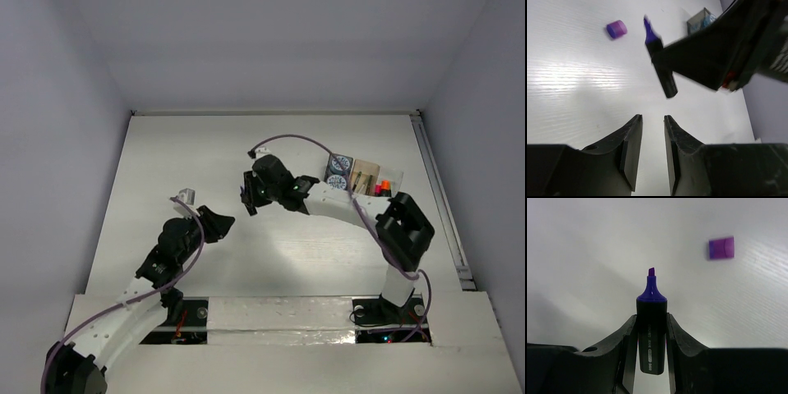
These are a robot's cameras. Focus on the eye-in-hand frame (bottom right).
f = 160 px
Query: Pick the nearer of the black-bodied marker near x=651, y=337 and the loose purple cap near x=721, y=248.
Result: the black-bodied marker
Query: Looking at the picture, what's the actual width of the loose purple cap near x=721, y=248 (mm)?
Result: ~29 mm
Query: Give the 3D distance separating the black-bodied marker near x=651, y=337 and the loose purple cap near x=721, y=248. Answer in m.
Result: ~0.141 m
